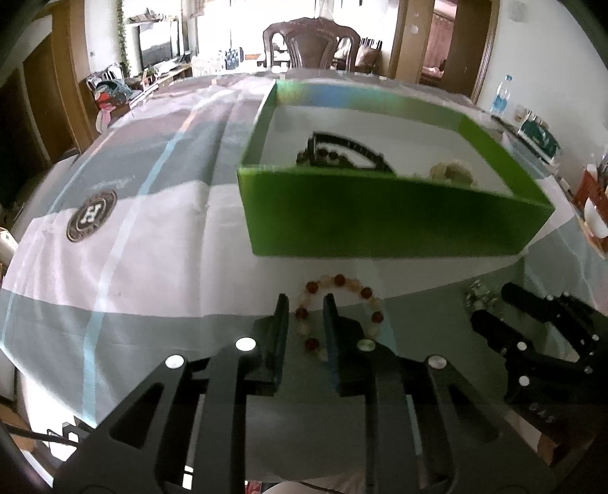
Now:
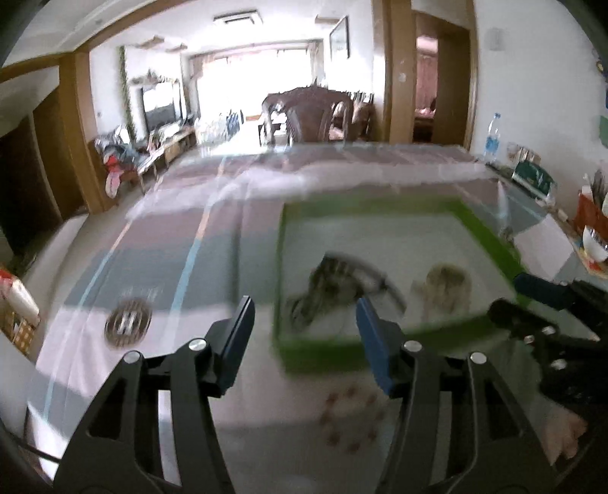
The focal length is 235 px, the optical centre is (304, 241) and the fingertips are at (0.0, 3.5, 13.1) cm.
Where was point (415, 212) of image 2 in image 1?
[417, 119]
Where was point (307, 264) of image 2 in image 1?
[295, 149]
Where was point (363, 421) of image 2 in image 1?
[353, 322]
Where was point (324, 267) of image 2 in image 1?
[312, 148]
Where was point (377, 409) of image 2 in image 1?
[375, 307]
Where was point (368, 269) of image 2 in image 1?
[362, 149]
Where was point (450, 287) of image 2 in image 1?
[455, 183]
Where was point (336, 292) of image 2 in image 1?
[325, 166]
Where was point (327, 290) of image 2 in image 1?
[315, 165]
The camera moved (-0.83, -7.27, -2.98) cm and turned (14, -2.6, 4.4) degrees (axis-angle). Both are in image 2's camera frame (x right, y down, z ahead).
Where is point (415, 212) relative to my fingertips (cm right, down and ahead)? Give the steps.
Same point in image 1: (417, 119)
Lens distortion: too large to triangulate
Depth ≈ 31.7 cm
Right of the camera ≈ 16.4 cm
Down from the camera ≈ -4.2 cm
From the fingertips = (right, down, depth) − fingertips = (16.4, -4.2, 31.7) − (0.0, 3.5, 13.1) = (16.4, -7.7, 18.6) cm
Between the fingers? no
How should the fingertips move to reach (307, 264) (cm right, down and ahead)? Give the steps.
Same point in image 1: (295, 149)
Lens distortion: too large to triangulate
Depth ≈ 30.4 cm
Right of the camera = (x − centre x) × depth ÷ focal length = (307 − 304) × 30.4 ÷ 235 = 0.4 cm
Down from the camera = (y − centre y) × depth ÷ focal length = (264 − 241) × 30.4 ÷ 235 = 3.0 cm
From the fingertips = (right, down, depth) − fingertips = (0.4, 3.0, 30.4) − (0.0, 3.5, 13.1) = (0.4, -0.5, 17.3) cm
Between the fingers? no
